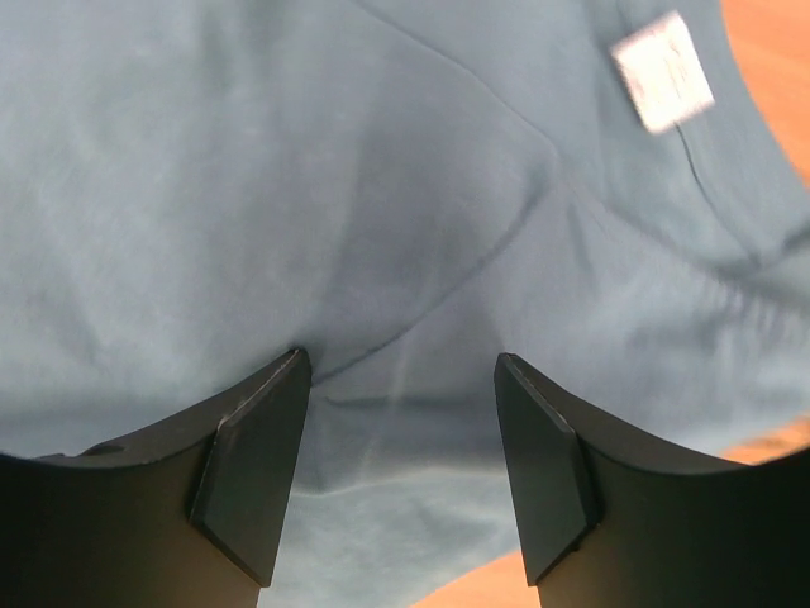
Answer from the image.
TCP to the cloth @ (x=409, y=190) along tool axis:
3.9cm
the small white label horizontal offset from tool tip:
Right: 8.0cm
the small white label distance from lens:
15.0cm
